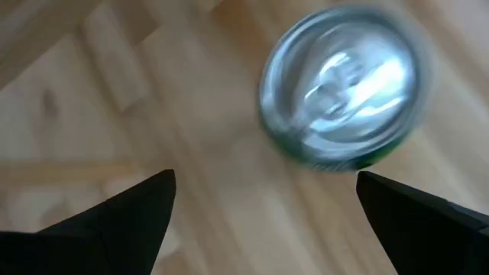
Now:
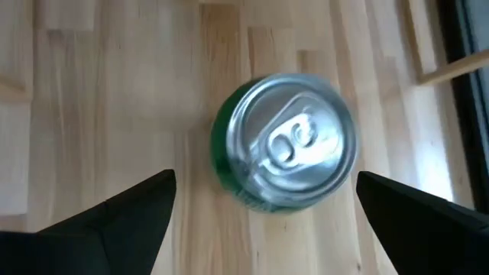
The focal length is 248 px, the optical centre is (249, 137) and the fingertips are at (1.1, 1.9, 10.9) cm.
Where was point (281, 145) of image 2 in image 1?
[324, 96]
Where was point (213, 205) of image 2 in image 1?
[318, 183]
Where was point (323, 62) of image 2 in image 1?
out of view
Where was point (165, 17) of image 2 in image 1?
[190, 42]
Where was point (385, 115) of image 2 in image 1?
out of view
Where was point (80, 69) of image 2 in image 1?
[155, 124]
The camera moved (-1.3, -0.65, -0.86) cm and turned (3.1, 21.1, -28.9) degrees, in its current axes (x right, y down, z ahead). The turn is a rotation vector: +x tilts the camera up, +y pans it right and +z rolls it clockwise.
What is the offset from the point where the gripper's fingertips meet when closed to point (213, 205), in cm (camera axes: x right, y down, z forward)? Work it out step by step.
In image 1: (318, 183)
Lens distortion: small
Without the rotation = (318, 183) rotated by (-3.1, -21.1, 28.9) degrees = (195, 201)
Shift in x = 195 - 213 = -18 px
Pixels from centre = 195 - 249 = -54 px
Depth = (focal length · move right - pixels from centre · move ahead) / shift = (248 · (-1.3) - (-54) · (-0.86)) / (-18) = (-322.4 - 46.44) / (-18) = -368.84 / (-18) = 20.5 cm
Right of the camera = (x - centre x) · depth / focal length = (213 - 249) · 20.5 / 248 = -3.0 cm
Down from the camera = (y - centre y) · depth / focal length = (205 - 137) · 20.5 / 248 = 5.6 cm
Offset = (right, down, depth) - fingertips = (-3.0, 5.6, 20.5) - (1.1, 1.9, 10.9) = (-4.1, 3.7, 9.6) cm
Between the fingers? no
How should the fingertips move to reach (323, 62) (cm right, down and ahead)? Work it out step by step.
In image 1: out of view, so can't triangulate
Depth ≈ 24.8 cm
Right of the camera = (x - centre x) · depth / focal length = (323 - 249) · 24.8 / 248 = 7.4 cm
Down from the camera = (y - centre y) · depth / focal length = (62 - 137) · 24.8 / 248 = -7.5 cm
Offset = (right, down, depth) - fingertips = (7.4, -7.5, 24.8) - (1.1, 1.9, 10.9) = (6.3, -9.4, 13.9) cm
Between the fingers? no
